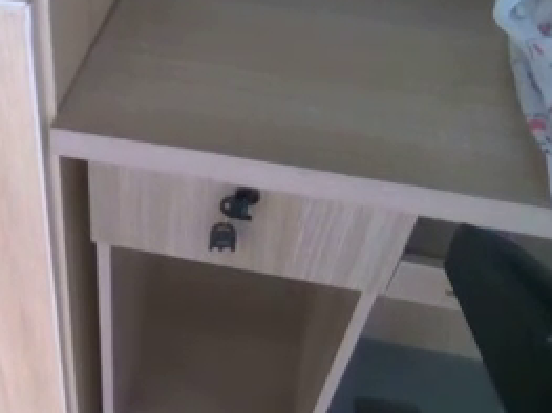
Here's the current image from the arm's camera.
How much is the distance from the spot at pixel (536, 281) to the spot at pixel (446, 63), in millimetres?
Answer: approx. 575 millimetres
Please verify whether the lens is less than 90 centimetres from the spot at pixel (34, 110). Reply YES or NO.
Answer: YES
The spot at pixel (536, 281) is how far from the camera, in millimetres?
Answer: approx. 119 millimetres
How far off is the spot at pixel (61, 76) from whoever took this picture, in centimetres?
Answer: approx. 53.0 centimetres
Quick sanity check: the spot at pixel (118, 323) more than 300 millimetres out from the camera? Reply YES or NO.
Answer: YES
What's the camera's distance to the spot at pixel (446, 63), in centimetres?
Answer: approx. 66.8 centimetres
